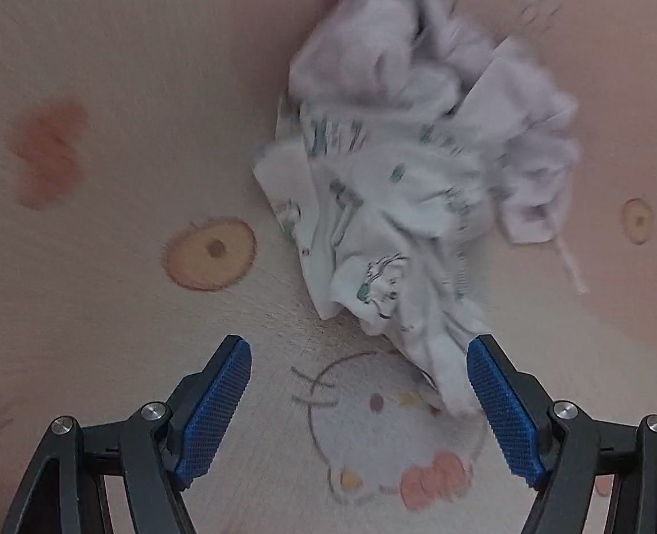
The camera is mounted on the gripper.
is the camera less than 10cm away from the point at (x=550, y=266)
No.
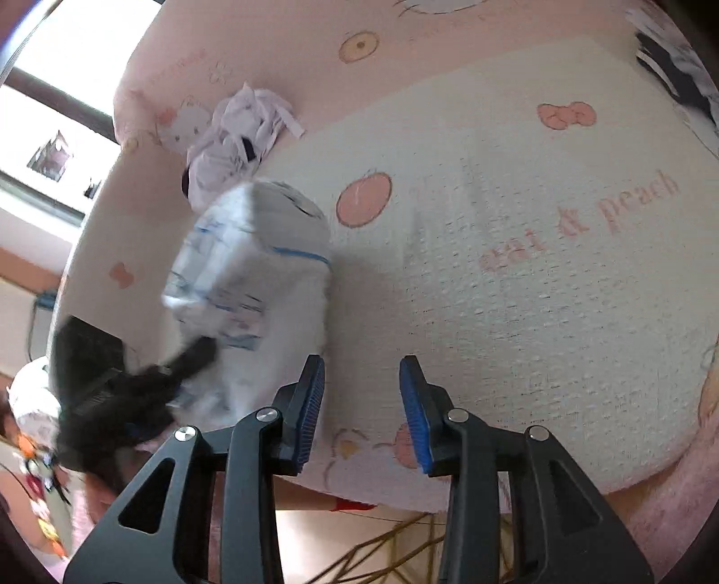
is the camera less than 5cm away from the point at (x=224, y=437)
No.
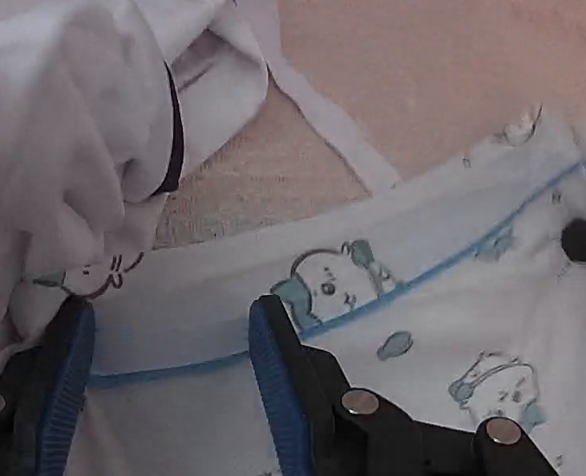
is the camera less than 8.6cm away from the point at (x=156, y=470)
No.
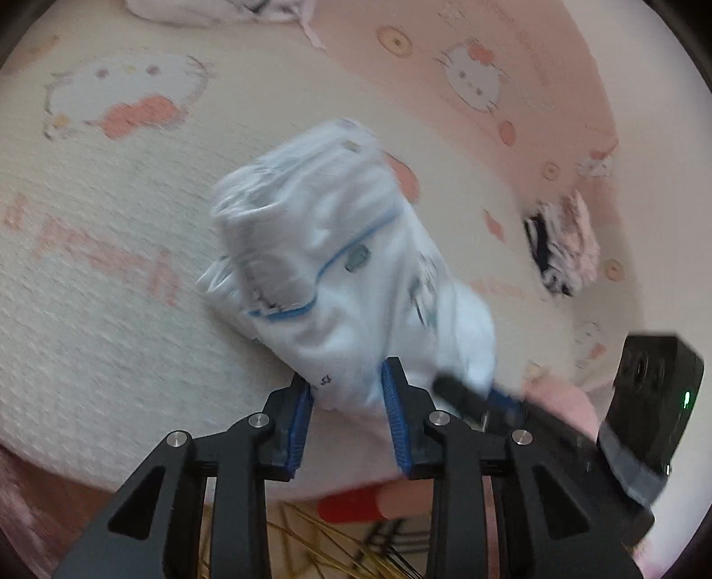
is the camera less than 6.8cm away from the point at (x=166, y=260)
No.
